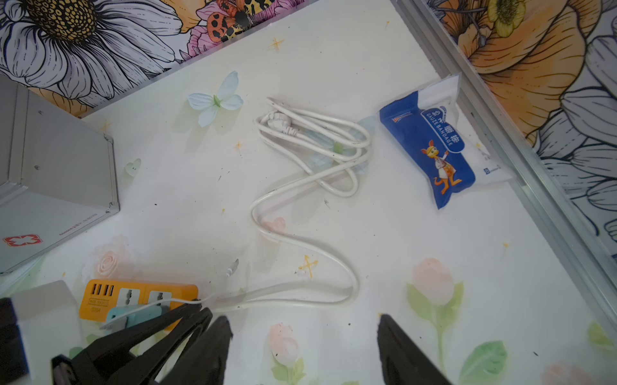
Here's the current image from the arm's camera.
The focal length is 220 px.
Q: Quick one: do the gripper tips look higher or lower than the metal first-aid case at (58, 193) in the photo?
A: lower
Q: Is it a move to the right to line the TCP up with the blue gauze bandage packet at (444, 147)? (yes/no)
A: yes
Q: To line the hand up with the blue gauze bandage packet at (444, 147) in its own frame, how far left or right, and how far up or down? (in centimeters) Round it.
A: right 16 centimeters, up 3 centimeters
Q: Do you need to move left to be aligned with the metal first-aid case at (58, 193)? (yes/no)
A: yes
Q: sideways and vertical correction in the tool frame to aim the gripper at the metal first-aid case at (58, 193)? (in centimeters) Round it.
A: left 34 centimeters, down 3 centimeters
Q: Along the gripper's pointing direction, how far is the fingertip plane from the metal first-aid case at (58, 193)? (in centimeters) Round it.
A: 20 centimeters
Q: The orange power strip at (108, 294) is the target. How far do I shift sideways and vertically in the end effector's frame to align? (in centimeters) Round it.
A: left 27 centimeters, down 15 centimeters
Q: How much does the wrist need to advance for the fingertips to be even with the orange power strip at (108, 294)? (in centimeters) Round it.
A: 15 centimeters
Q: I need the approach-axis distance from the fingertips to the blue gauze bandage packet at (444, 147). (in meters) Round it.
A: 0.19 meters
